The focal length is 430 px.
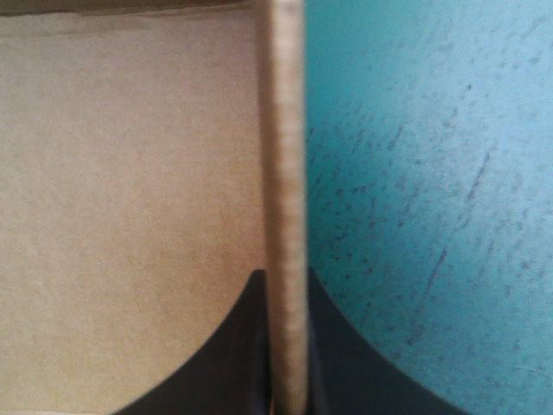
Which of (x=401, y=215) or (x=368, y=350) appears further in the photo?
(x=401, y=215)

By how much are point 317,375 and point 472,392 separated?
0.610ft

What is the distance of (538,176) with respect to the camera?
8.60 inches

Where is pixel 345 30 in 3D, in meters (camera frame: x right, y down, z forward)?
(0.043, -0.098, 0.268)

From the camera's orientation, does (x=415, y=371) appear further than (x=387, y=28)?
No

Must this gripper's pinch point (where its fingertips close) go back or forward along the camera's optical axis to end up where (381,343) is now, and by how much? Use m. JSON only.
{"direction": "forward", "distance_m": 0.114}

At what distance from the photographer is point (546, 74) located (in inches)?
8.78

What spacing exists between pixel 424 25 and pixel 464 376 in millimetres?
193

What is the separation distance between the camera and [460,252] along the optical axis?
227 millimetres

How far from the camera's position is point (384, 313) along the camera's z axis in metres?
0.24

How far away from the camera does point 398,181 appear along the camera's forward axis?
9.60 inches

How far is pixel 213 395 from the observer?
2.51 inches

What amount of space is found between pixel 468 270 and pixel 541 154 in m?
0.07

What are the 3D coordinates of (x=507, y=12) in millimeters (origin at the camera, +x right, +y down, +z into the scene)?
(126, -95, 234)

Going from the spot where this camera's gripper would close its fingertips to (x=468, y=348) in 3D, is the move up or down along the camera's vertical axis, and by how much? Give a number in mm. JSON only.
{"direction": "down", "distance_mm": 50}

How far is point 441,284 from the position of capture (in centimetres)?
22.9

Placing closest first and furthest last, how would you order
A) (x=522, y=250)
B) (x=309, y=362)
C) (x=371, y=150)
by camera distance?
1. (x=309, y=362)
2. (x=522, y=250)
3. (x=371, y=150)

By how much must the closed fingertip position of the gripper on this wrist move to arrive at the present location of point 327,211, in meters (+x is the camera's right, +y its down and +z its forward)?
(0.030, -0.018, 0.135)

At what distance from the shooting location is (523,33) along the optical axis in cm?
23.0

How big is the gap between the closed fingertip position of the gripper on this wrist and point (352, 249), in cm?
13.4

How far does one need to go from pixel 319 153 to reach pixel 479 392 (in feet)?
0.50

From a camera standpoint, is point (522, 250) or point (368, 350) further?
point (522, 250)

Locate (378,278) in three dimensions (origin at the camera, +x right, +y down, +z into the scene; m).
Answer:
(0.058, 0.052, 0.241)

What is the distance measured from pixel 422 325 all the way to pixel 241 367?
184 mm

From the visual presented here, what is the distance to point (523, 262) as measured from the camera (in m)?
0.22

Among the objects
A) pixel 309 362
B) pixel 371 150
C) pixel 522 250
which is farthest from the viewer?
pixel 371 150

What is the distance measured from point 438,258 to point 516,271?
3.6cm
